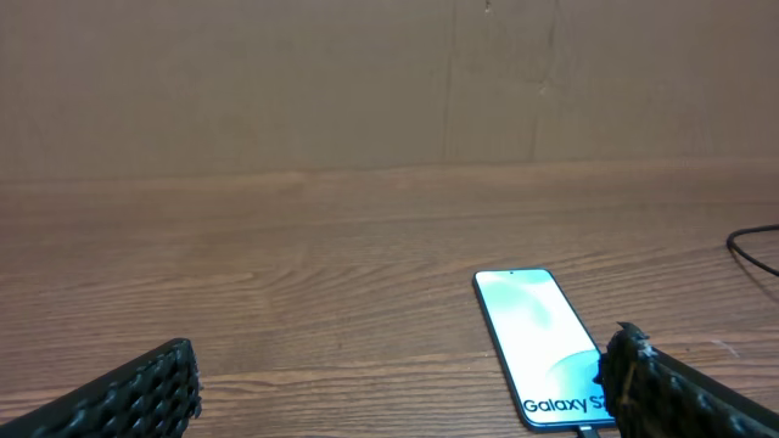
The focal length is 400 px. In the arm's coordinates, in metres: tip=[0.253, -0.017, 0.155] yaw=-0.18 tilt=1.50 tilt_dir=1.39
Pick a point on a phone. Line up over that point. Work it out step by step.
Phone: at (544, 344)
Spot straight below the gripper: below the picture
Gap right in the picture ≈ 0.123 m
Gap up in the picture ≈ 0.149 m
Picture right, in the arm's axes = (cos(yaw), sin(yaw)) = (cos(-0.18), sin(-0.18)) = (0.984, -0.179)
Picture up, in the arm's axes = (-sin(yaw), cos(yaw)) = (0.179, 0.984)
Move = gap right · picture right + gap up · picture up = 0.123 · (0.984, -0.179) + 0.149 · (0.179, 0.984) = (0.148, 0.125) m
New position = tip + move = (0.253, -0.017) + (0.148, 0.125) = (0.401, 0.108) m
Length of the move = √(0.148² + 0.125²) = 0.194 m
Lined up to begin with (within 0.02 m)? 0.194 ≥ 0.02, so no
